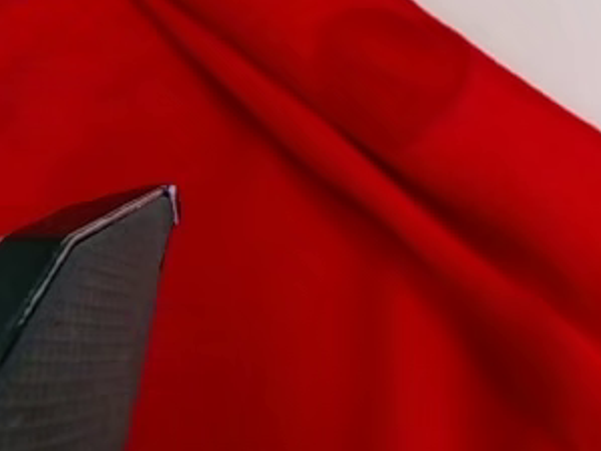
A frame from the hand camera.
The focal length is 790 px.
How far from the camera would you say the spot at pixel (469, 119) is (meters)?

0.188 m, roughly.

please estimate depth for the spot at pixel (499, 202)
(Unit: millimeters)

I'd say 174 mm.

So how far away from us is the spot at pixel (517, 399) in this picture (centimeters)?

Roughly 15.6 cm from the viewpoint.

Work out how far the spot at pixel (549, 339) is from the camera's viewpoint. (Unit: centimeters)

15.8 cm.

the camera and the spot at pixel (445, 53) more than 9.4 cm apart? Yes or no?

yes

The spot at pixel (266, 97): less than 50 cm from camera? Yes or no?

yes

